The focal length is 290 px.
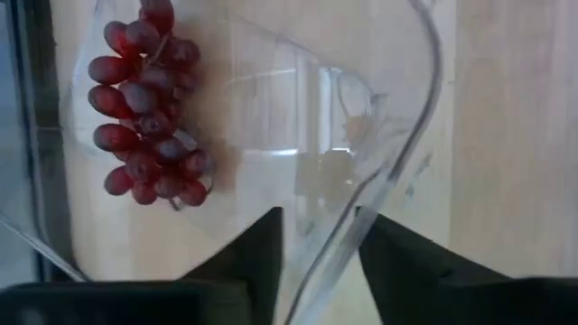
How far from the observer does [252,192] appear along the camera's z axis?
206 millimetres

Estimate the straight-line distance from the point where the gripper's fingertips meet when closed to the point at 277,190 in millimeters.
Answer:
94

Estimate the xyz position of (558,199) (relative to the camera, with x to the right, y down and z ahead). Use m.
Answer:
(0.148, 0.018, 0.160)

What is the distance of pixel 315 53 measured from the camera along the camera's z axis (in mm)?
186

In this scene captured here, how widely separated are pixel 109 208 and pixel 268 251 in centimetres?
22.1

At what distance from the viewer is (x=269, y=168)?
0.661ft

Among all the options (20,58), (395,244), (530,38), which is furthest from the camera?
(20,58)

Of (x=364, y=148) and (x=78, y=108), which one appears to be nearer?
(x=364, y=148)

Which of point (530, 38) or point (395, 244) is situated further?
point (530, 38)

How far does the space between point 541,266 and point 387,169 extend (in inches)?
3.99

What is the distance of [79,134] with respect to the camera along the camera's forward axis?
0.788 ft

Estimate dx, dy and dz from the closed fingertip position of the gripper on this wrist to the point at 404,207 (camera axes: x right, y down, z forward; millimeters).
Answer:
(60, 7, 71)

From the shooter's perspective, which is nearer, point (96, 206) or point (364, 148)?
point (364, 148)

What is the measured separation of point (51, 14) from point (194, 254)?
0.746ft

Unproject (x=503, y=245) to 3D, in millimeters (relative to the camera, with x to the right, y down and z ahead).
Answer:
(124, 46, 169)

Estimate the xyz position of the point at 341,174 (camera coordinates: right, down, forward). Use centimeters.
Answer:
(3.3, 0.6, 18.9)

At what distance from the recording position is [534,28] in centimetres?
15.6

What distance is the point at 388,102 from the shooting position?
0.178 m

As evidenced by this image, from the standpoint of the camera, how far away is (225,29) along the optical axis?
0.200 meters

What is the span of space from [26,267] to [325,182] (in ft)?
0.879

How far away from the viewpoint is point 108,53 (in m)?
0.226

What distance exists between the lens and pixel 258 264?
0.065 m

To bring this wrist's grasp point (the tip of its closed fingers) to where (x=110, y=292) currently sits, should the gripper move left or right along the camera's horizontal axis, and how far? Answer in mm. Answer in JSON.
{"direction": "left", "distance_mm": 32}

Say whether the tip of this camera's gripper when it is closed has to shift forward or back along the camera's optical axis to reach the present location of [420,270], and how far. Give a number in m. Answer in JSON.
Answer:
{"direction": "back", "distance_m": 0.047}

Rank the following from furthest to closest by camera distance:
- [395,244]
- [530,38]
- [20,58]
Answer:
[20,58]
[530,38]
[395,244]

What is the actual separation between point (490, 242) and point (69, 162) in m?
0.318

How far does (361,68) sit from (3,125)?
28.6 centimetres
